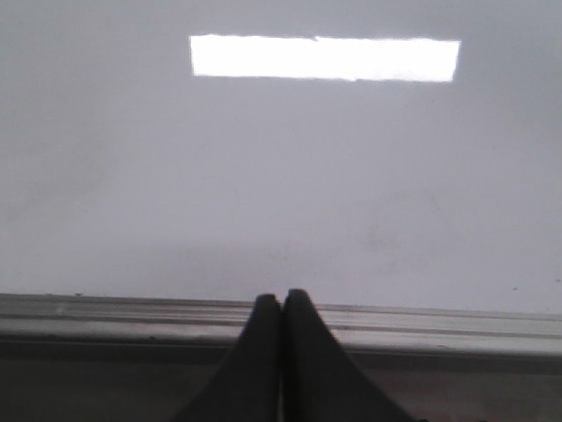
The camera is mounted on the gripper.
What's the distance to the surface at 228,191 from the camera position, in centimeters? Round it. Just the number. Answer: 24
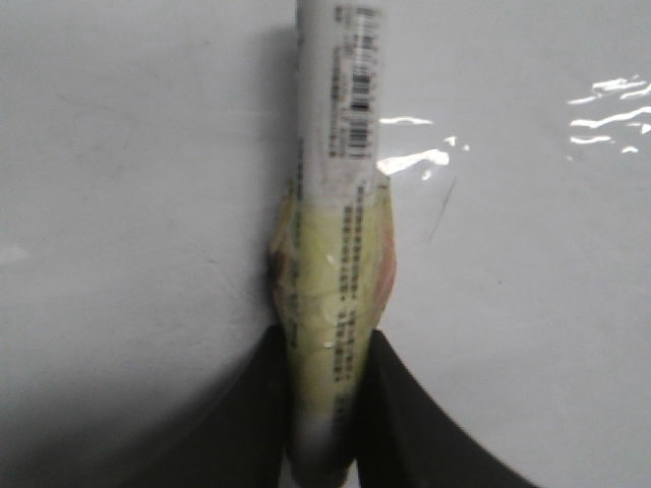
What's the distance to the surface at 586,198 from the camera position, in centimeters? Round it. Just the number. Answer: 12
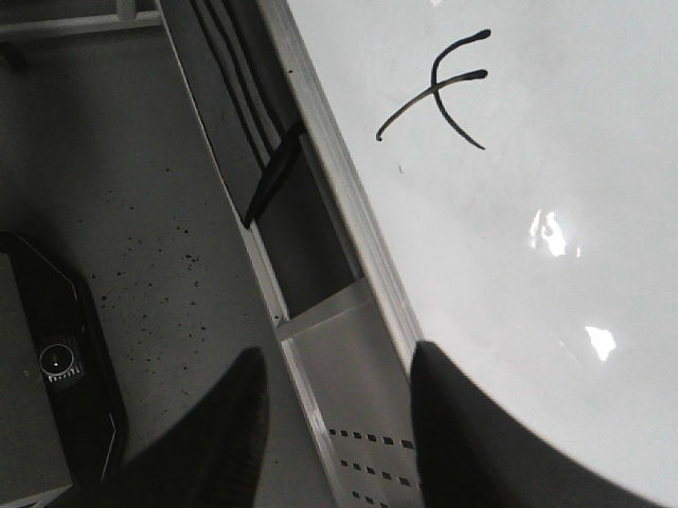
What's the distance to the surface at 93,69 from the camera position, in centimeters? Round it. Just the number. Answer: 113
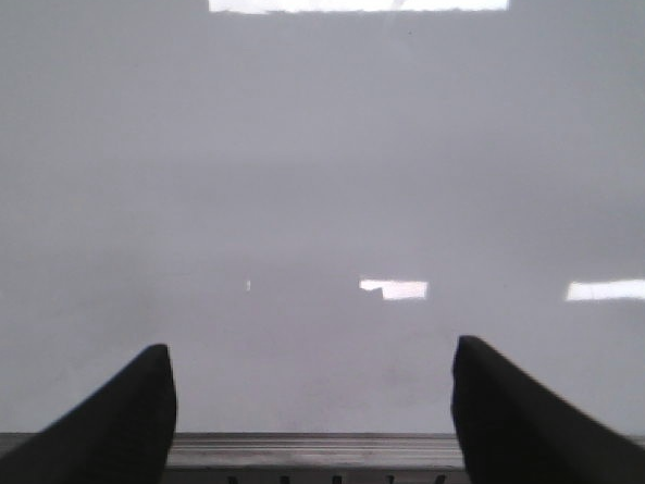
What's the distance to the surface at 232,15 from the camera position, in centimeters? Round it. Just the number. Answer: 29
